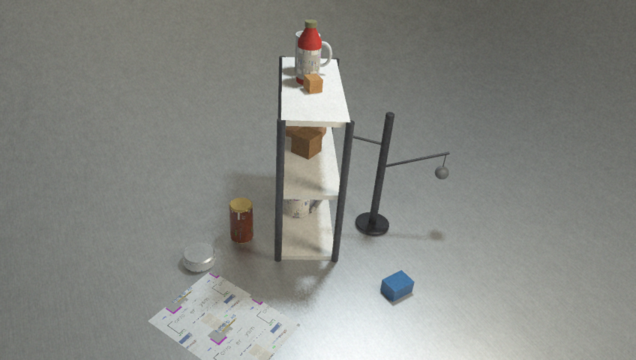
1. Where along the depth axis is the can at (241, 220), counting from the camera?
1.35 meters
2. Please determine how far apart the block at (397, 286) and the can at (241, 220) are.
0.46 meters
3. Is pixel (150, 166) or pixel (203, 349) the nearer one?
pixel (203, 349)
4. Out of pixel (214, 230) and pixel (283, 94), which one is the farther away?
pixel (214, 230)
